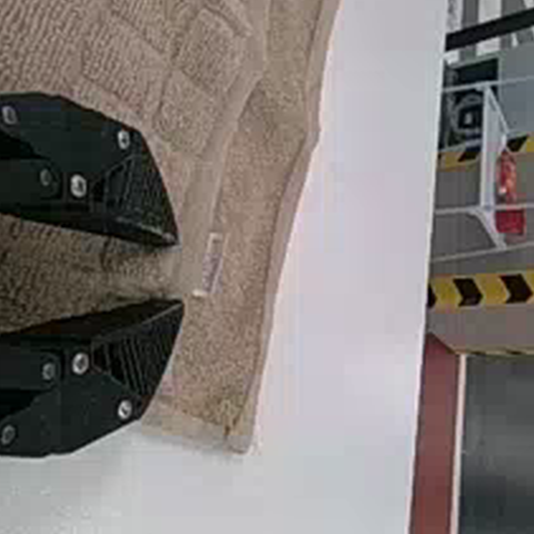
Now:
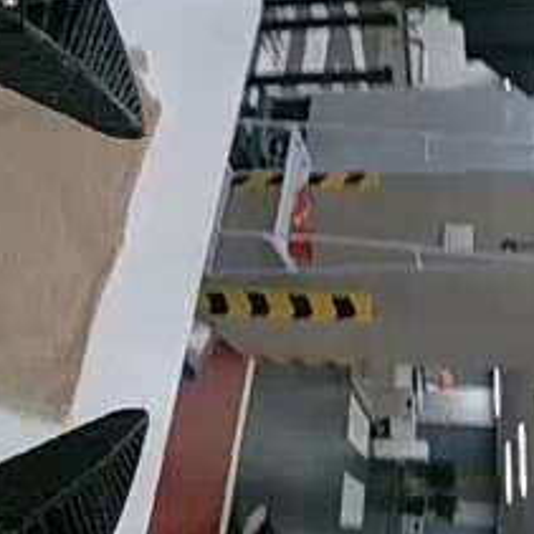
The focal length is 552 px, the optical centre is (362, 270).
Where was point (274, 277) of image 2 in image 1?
[482, 259]
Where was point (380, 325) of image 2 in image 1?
out of view
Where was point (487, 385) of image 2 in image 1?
out of view
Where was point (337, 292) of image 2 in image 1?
out of view
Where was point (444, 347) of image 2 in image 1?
out of view
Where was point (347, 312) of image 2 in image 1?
out of view
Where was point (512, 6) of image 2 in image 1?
out of view
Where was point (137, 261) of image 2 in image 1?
[347, 168]
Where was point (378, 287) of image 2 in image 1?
out of view
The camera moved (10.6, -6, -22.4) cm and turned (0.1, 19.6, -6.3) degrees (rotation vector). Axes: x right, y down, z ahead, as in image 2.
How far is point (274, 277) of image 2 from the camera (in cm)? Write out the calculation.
In image 1: (482, 259)
Lens distortion: small
With the camera's turn undone = (482, 259) rotated by (-0.1, -19.6, 6.3) degrees = (292, 263)
Shift in x = 292 - 274 = 18 px
Pixels from centre = 292 - 362 = -70 px
Depth = (focal length × move right - pixels from centre × move ahead) / shift = (552 × 10.6 - (-70) × (-22.4)) / 18 = (5851.2 - 1568) / 18 = 4283.2 / 18 = 238.0 cm
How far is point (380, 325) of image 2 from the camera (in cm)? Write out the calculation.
In image 1: out of view, so can't triangulate
Estimated depth ≈ 241.5 cm
